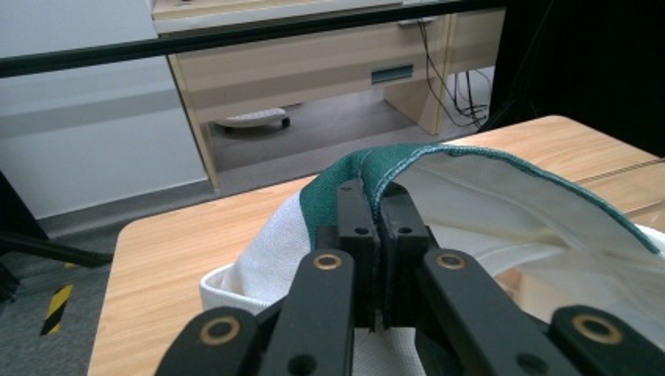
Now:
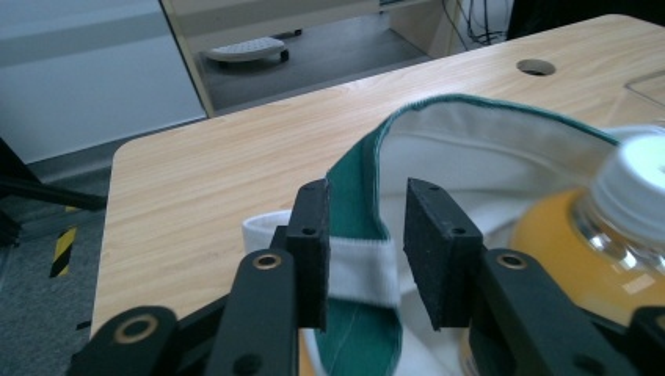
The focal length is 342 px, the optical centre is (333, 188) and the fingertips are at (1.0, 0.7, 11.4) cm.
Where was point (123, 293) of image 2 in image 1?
[113, 364]
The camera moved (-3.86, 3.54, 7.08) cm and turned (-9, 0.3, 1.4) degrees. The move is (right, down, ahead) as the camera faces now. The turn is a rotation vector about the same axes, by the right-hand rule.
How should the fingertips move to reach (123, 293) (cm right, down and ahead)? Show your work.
Match in image 1: (113, 364)
Lens distortion: small, but the parallax is too slight for a reliable depth
Estimated depth ≈ 26.5 cm
Right of the camera ≈ -16.5 cm
Down from the camera ≈ 8.3 cm
Offset = (right, down, depth) - fingertips = (-16.5, 8.3, 26.5) - (1.0, 0.7, 11.4) = (-17.5, 7.6, 15.1) cm
Would the fingertips close on that exact spot? no
